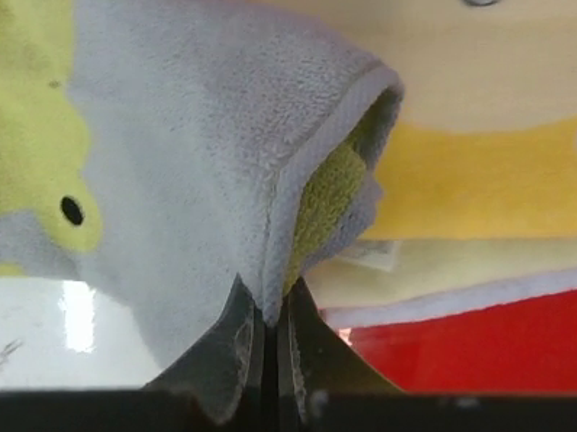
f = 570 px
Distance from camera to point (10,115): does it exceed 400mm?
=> no
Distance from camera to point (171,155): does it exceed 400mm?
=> no
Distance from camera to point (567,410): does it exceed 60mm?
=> no
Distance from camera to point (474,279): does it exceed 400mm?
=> no
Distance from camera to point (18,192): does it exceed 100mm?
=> yes
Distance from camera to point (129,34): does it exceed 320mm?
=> no
